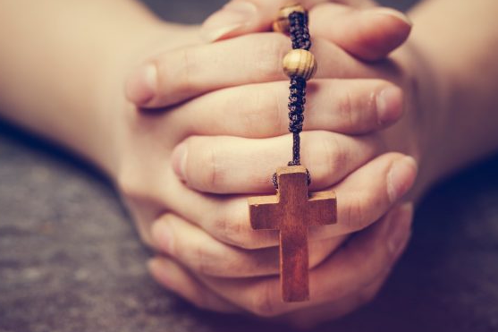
- Tell me the width of the rosary in the real world. Round it. Don't use digits.
- three centimetres
